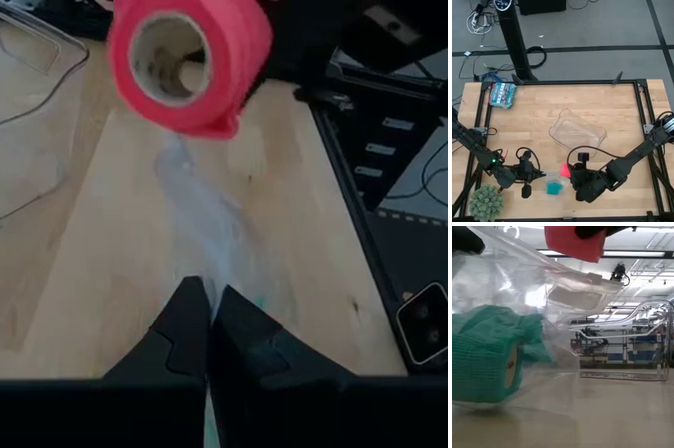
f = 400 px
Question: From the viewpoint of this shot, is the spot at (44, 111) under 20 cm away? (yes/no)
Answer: no

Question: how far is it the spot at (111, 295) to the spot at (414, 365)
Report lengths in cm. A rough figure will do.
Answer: 20 cm

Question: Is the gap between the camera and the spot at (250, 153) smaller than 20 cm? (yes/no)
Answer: no

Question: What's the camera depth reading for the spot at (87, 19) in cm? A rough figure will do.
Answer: 54 cm

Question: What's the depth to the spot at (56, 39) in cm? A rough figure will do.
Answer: 52 cm

